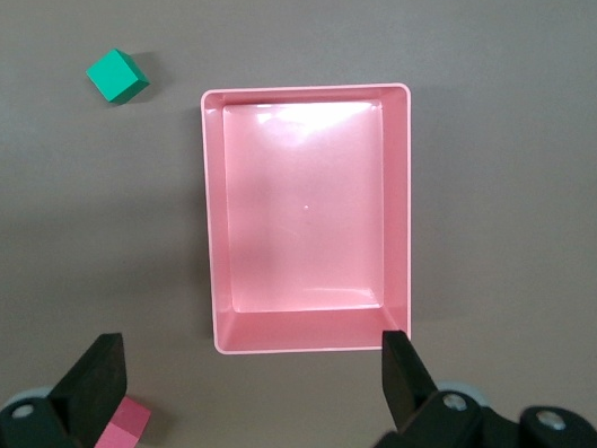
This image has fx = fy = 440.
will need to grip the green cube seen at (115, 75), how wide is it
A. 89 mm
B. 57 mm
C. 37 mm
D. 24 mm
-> B
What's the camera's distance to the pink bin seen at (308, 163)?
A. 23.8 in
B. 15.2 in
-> A
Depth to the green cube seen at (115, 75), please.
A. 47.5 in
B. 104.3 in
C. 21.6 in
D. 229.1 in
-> C
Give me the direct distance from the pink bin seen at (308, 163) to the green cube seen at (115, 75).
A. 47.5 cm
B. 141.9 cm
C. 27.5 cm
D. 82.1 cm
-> C
